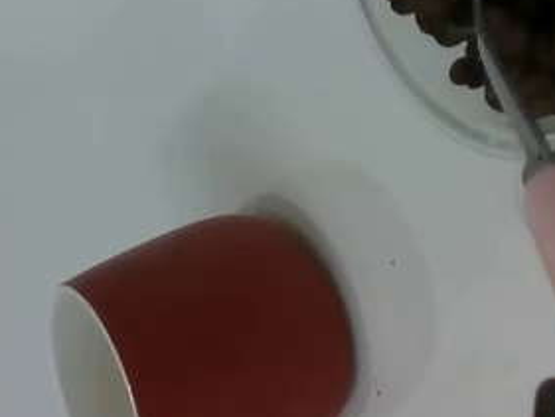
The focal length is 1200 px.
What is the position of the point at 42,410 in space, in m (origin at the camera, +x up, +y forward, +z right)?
(-0.131, 0.785, -0.153)

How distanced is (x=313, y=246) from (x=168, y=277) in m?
0.058

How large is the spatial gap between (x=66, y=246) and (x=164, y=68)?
19.6cm

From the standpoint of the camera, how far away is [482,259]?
35.8cm

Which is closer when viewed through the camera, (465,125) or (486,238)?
(465,125)

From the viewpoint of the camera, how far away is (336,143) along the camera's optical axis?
1.330 feet

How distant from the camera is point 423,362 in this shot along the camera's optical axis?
398mm

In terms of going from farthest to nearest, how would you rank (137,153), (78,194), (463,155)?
1. (78,194)
2. (137,153)
3. (463,155)

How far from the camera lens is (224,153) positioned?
475 mm

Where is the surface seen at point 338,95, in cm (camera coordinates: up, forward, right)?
(3.7, 39.7, 2.0)

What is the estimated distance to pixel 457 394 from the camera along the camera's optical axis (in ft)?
1.272

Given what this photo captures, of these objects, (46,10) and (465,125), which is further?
(46,10)

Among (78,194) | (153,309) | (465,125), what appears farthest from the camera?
(78,194)

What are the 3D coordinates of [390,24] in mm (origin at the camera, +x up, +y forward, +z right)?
(36, 233, 22)

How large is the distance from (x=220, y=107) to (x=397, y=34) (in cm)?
24.0

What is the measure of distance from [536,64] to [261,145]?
23.5cm

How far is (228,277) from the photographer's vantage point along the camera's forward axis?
16.17 inches

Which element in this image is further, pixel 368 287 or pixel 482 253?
pixel 368 287

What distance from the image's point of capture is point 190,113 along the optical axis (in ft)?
1.610

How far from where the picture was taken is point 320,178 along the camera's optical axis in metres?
0.420

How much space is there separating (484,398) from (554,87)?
177mm

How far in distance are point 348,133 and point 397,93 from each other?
0.107 feet

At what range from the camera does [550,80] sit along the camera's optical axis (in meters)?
0.218
